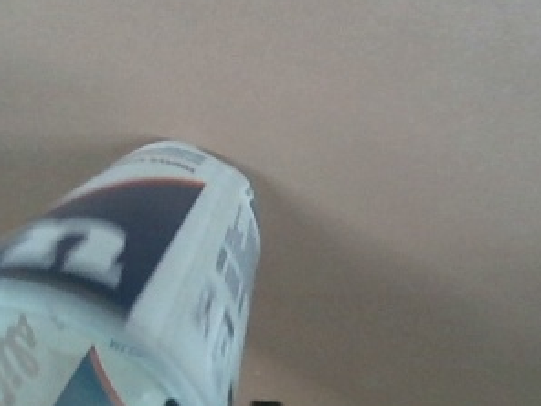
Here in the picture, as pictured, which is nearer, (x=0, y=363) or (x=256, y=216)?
(x=0, y=363)

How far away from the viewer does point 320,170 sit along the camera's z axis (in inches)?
12.61

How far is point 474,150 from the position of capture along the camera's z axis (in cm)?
31.7

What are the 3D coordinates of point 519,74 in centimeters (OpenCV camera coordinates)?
(10.9, -5.6, 30.9)

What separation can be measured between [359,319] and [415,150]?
83 millimetres

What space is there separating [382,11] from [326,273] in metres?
0.120

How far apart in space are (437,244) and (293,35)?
0.115 metres

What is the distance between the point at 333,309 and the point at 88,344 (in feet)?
0.478

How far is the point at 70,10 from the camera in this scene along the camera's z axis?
308 mm

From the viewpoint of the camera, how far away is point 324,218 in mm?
325

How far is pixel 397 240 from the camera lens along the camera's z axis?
0.326m

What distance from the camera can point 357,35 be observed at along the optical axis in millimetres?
308

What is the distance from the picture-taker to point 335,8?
305mm

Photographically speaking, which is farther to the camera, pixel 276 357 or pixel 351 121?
pixel 276 357

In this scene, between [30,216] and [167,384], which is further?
[30,216]

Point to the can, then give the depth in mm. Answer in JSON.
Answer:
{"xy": [79, 288], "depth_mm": 141}

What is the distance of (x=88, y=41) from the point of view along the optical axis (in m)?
0.311

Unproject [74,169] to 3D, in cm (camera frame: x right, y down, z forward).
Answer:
(-9.0, -1.5, 32.3)
